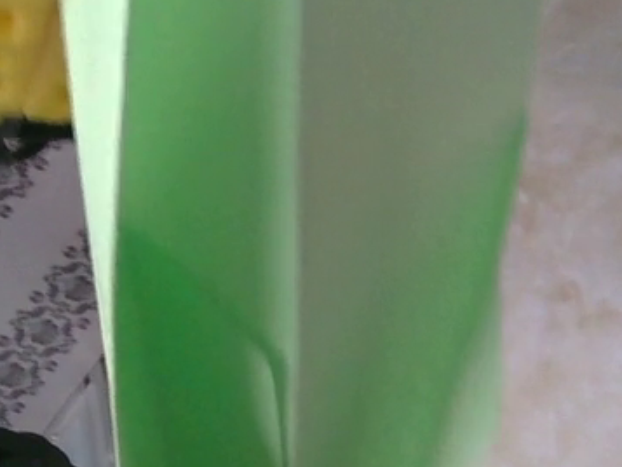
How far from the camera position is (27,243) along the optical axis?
67.5 cm

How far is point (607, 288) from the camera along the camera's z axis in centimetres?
32.9

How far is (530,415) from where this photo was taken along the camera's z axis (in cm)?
31.9

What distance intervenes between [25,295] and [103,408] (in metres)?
0.143

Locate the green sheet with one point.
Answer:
(314, 180)

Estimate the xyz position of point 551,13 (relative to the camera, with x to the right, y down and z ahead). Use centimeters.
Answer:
(17.0, -15.6, 49.1)

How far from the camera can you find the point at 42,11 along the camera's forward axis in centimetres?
9.2

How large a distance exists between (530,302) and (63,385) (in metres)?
0.558

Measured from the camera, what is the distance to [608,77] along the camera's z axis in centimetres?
41.1

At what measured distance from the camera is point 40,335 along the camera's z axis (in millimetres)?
712

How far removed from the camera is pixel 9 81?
0.109 m

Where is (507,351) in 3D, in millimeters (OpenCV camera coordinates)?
(100, 60, 350)

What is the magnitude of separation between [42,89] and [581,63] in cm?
39.6

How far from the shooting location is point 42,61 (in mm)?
105
